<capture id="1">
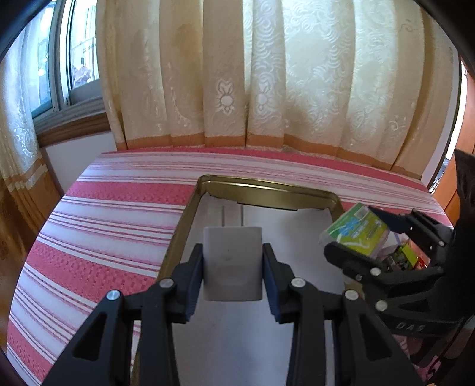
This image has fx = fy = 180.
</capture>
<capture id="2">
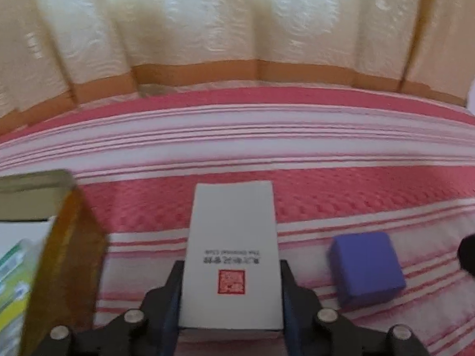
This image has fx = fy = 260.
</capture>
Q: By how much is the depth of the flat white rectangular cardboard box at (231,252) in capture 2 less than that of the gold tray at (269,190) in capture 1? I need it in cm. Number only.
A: 13.9
